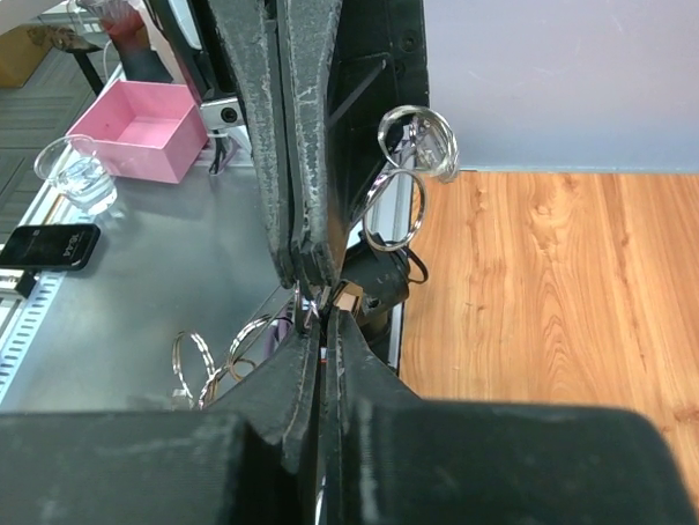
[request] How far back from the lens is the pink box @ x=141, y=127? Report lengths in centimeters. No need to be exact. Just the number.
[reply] 82
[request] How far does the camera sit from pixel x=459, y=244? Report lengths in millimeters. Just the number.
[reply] 637
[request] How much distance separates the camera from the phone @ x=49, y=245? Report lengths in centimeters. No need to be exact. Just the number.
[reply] 68
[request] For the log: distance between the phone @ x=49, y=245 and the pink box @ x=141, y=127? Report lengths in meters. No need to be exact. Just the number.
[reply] 0.26
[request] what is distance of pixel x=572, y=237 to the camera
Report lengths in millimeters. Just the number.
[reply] 625
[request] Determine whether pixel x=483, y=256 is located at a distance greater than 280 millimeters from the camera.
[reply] yes
